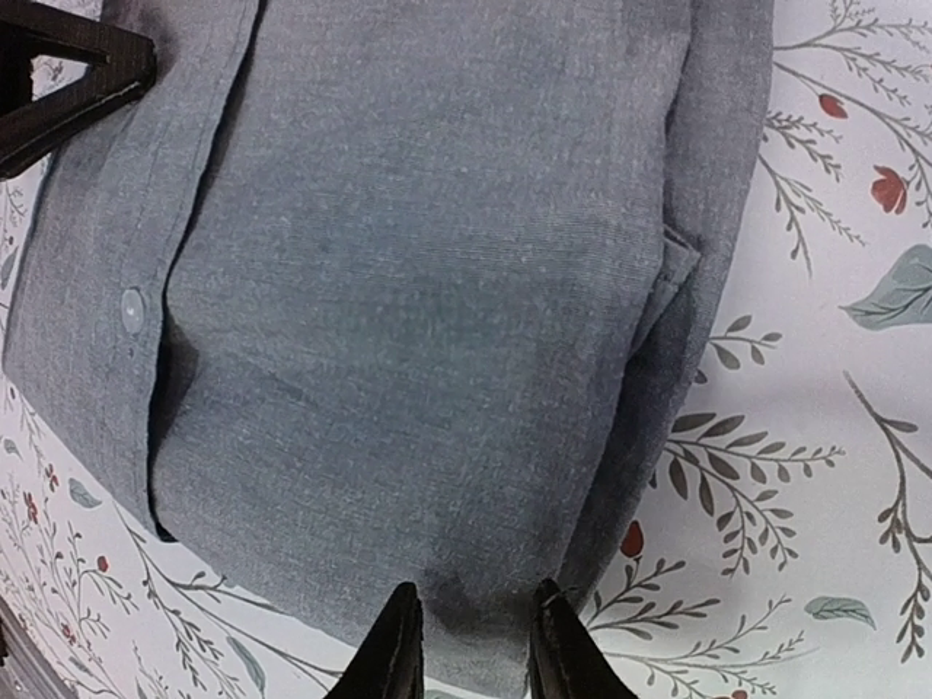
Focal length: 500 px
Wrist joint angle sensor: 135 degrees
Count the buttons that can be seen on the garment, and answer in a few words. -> One button
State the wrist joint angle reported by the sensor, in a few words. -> 135 degrees
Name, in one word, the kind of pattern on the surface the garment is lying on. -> Floral
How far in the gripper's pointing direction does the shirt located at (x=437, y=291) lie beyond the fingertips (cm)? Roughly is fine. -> Close to 3 cm.
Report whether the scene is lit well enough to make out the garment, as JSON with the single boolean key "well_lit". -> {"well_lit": true}
